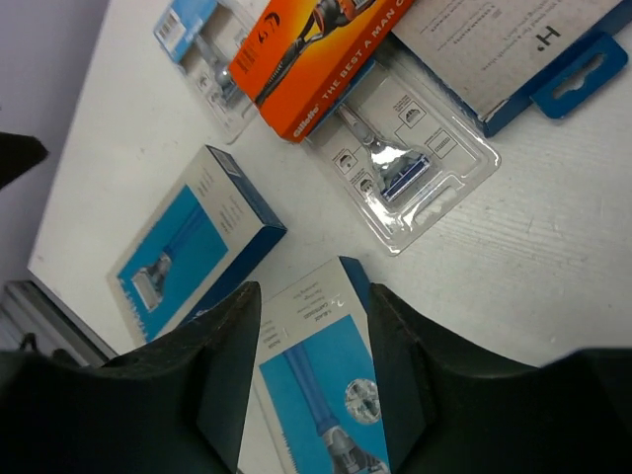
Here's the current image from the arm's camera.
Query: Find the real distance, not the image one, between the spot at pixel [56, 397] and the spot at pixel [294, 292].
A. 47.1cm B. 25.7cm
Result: B. 25.7cm
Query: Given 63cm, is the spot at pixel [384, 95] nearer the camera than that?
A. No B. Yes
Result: B. Yes
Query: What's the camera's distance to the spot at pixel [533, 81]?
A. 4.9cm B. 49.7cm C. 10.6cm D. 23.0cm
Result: D. 23.0cm
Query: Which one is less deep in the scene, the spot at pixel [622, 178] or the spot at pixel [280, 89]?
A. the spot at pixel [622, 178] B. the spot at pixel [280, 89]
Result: A. the spot at pixel [622, 178]
